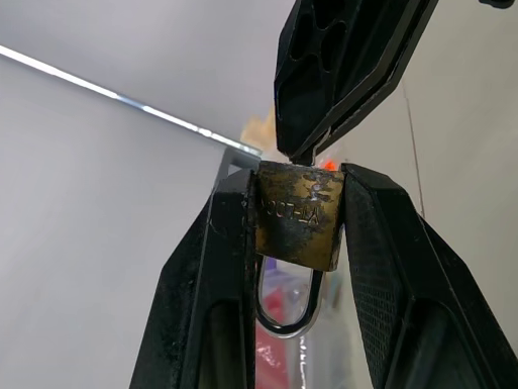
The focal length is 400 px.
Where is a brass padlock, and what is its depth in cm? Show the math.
Pixel: (300, 228)
Edge pixels: (294, 264), (301, 165)
Span in the image = sqrt((301 - 294)^2 + (264 - 165)^2) = 99 px
True span ≈ 2.6 cm
Distance = focal length * true span / span in the image = 400 * 2.6 / 99 = 10.5 cm
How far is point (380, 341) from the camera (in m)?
0.068
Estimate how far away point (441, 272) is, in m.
0.063
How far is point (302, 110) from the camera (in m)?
0.102
